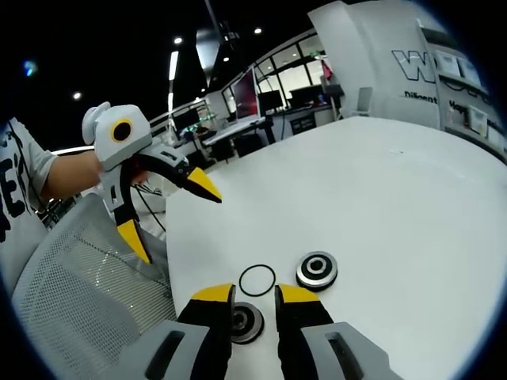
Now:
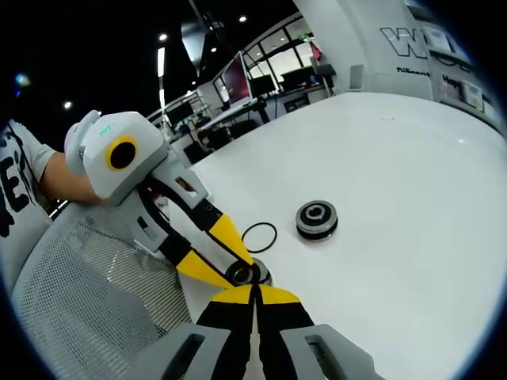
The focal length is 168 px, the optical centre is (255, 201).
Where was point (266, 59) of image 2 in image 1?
[276, 74]
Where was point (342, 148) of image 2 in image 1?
[349, 185]
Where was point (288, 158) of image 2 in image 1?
[292, 191]
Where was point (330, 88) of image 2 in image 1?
[337, 108]
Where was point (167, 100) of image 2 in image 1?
[175, 104]
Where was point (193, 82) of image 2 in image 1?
[203, 90]
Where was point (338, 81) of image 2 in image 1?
[346, 102]
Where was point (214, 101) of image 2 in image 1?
[221, 111]
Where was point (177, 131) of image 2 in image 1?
[182, 137]
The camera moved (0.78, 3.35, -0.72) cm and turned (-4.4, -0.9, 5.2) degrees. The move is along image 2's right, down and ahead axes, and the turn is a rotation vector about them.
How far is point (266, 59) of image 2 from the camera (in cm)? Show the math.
Match in image 1: (276, 74)
Lens distortion: too large to triangulate
Depth by eye ≈ 280.7 cm
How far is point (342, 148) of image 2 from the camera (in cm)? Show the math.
Match in image 1: (349, 185)
Lens distortion: too large to triangulate
Depth by eye ≈ 27.1 cm
